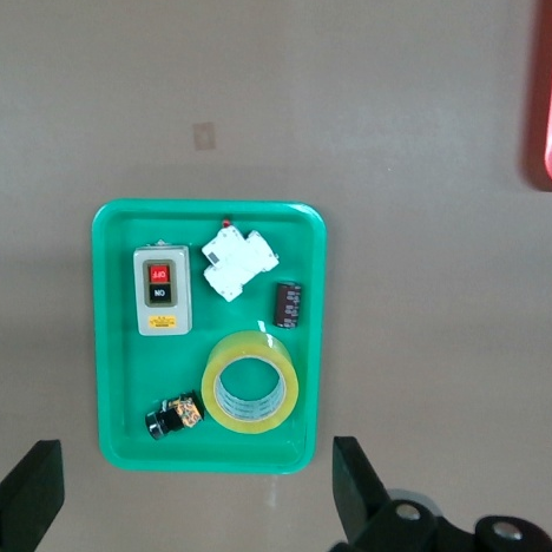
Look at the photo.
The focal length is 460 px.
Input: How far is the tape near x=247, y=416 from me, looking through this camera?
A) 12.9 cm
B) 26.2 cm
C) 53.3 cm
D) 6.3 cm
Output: C
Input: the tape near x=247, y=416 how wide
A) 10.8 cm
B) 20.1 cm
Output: A
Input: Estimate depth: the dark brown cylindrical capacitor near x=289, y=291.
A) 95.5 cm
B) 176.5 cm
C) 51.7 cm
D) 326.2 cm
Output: C
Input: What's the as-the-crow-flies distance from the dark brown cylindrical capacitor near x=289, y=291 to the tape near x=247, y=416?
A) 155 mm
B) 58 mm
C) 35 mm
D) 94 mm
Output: A
